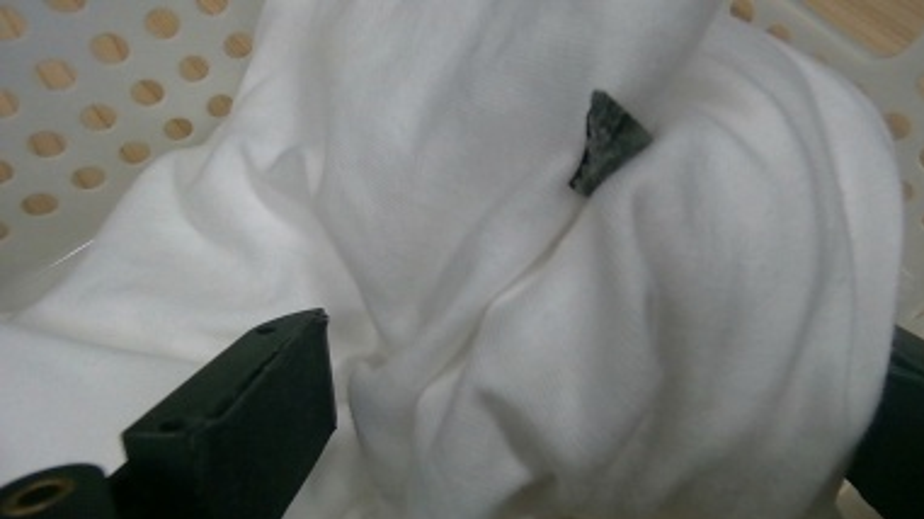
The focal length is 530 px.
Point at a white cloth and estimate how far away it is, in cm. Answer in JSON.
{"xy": [612, 350], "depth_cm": 5.7}
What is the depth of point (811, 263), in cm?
6.3
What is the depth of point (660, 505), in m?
0.069
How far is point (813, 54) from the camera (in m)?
0.164
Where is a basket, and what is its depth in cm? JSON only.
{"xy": [120, 69], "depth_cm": 14.9}
